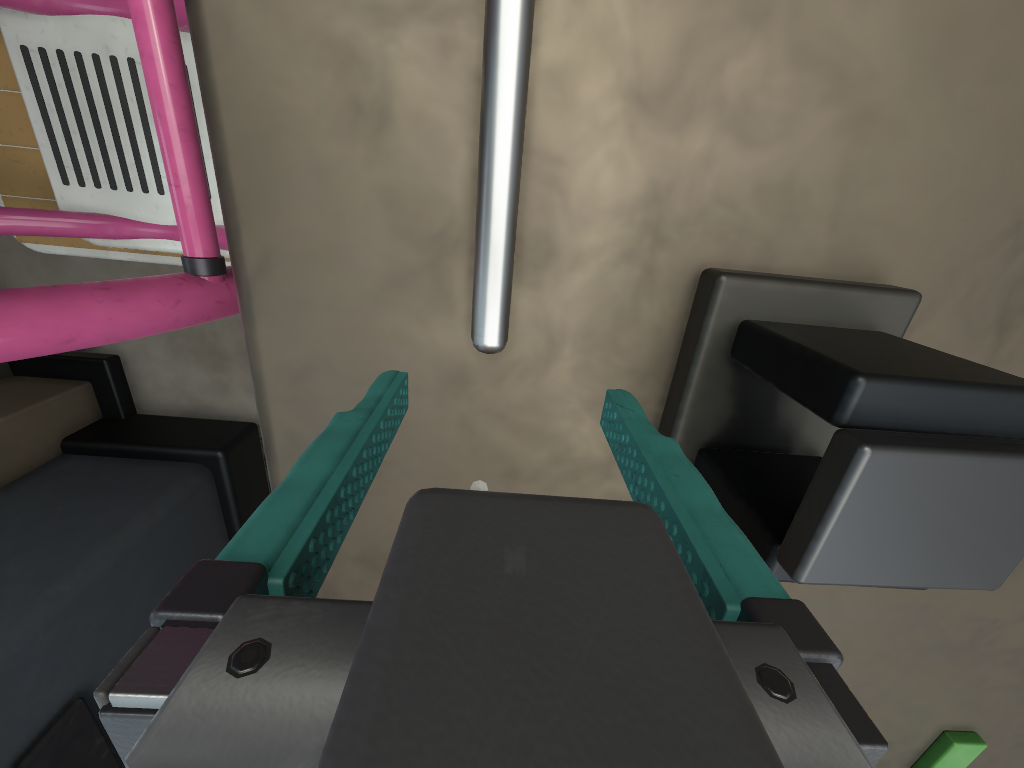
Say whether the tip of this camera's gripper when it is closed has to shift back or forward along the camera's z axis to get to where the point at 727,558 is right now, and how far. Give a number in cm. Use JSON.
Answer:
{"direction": "back", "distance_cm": 8.3}

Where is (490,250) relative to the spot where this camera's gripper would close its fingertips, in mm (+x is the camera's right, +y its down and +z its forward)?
(-11, -89, 82)

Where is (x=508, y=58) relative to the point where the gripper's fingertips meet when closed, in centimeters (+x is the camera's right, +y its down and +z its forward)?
(0.0, -17.7, 4.3)

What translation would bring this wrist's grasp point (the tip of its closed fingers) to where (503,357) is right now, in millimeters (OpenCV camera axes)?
(-4, -26, 137)

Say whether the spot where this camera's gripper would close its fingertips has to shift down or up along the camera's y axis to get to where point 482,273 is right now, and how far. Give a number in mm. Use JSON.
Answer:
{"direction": "up", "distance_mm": 76}

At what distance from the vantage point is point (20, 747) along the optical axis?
682 mm

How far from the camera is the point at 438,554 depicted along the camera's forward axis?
0.040m

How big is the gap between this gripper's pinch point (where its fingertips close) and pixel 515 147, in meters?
0.154

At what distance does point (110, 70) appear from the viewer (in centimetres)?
67.6

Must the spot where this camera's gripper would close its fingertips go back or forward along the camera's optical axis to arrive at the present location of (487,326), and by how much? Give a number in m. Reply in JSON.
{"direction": "forward", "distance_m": 0.101}

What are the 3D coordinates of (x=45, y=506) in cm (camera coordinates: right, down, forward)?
(-104.8, 27.5, 90.7)

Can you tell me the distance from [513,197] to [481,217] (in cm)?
2.2

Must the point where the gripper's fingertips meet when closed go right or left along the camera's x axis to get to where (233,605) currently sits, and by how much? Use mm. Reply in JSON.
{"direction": "left", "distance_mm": 36}

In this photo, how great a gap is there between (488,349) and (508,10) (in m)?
0.181

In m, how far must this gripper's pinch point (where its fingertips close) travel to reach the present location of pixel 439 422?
0.170

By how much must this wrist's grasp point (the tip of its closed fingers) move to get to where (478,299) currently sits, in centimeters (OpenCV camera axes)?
(-2.0, -6.1, 9.6)

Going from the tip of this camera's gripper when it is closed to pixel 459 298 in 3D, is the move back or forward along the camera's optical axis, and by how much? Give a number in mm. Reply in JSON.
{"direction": "forward", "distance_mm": 119}

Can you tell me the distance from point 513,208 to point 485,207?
0.017m

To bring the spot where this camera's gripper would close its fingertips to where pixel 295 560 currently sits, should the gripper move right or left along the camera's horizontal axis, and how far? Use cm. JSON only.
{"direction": "left", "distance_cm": 3.9}

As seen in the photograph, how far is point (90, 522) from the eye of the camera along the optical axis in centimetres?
87.8
